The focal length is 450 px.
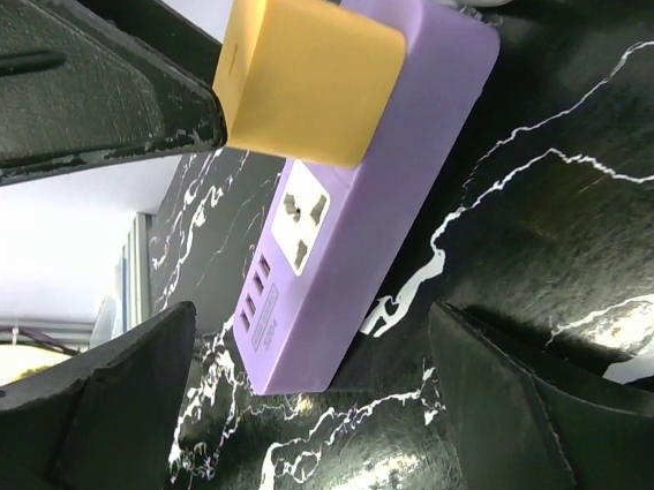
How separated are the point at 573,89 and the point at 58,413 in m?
0.145

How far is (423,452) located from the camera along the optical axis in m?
0.151

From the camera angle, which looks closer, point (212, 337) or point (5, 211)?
point (212, 337)

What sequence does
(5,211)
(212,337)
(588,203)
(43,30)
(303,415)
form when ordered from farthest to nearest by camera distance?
(5,211), (212,337), (303,415), (588,203), (43,30)

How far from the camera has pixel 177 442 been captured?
342mm

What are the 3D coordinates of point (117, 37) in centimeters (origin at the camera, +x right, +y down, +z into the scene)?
(-4.4, -4.4, 9.4)

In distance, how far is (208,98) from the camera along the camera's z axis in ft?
0.329

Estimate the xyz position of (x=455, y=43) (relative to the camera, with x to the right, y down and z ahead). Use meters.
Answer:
(0.035, -0.056, 0.126)

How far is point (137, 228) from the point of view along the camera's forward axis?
558 millimetres

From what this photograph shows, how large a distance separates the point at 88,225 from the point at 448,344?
0.565 metres

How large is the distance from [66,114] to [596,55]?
0.446 feet

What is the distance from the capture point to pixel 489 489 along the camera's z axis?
98 mm

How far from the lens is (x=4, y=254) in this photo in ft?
1.897

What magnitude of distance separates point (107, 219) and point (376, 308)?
0.499 metres

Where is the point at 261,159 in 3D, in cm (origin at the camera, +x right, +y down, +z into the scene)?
(-4.3, -5.5, 29.3)

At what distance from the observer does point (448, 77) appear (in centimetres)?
13.1

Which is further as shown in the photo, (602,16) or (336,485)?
(336,485)

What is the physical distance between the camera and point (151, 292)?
1.551 feet

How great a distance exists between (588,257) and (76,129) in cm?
12.9

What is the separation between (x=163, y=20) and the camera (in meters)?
0.146

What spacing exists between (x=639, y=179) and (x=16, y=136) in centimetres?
14.6

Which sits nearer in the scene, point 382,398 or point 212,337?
point 382,398

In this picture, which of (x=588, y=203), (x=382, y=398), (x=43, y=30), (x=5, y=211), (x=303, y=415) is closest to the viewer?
(x=43, y=30)
